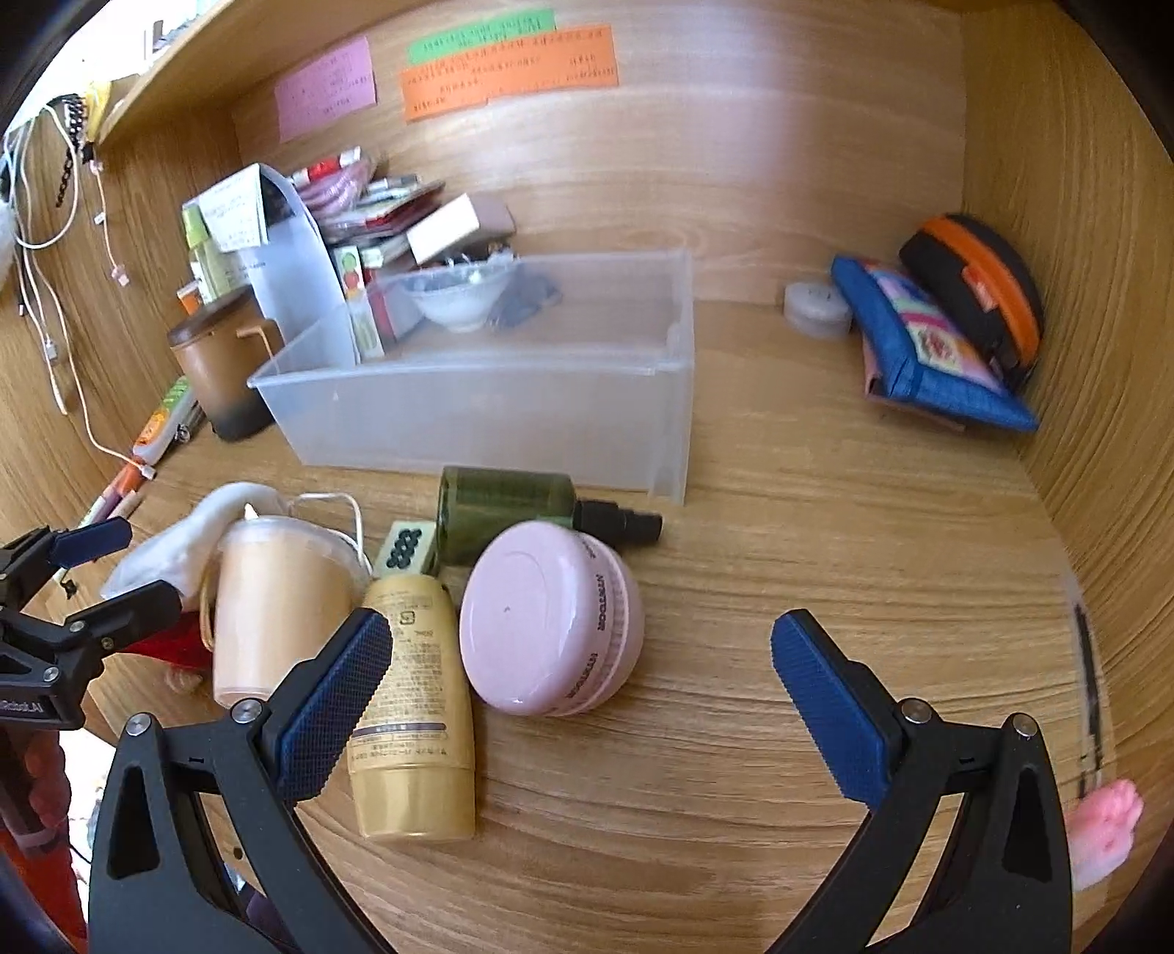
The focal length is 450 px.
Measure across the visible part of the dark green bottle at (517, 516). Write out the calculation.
Physical size ~ 9.3 cm
Edge pixels: (437, 516), (660, 516)
Apparent size = 660 - 437 = 223 px
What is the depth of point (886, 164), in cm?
24.6
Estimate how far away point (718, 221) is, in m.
0.340
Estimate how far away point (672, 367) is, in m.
0.164
